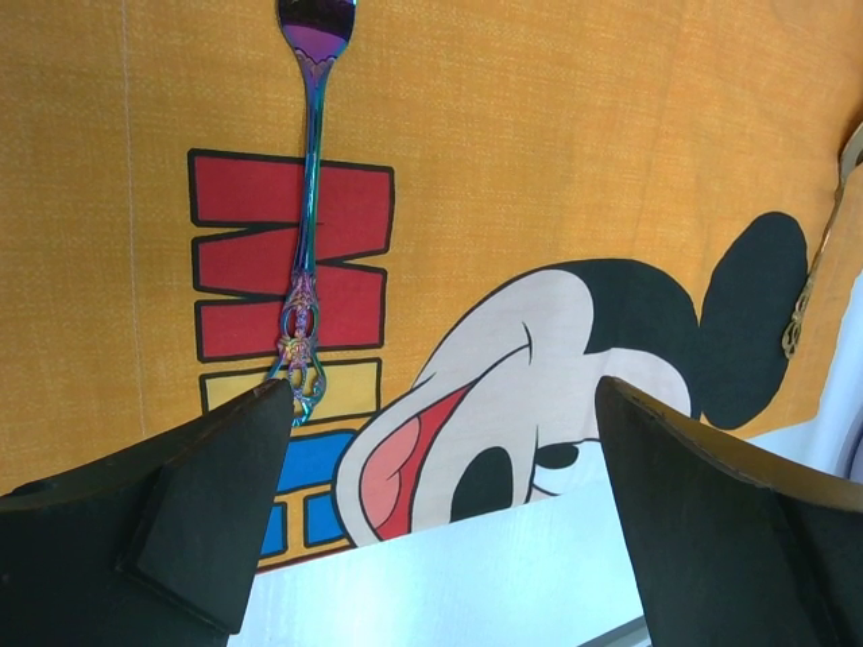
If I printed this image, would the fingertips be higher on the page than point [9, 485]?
yep
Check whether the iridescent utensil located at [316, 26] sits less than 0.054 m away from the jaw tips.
nope
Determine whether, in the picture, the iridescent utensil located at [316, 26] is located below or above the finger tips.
above
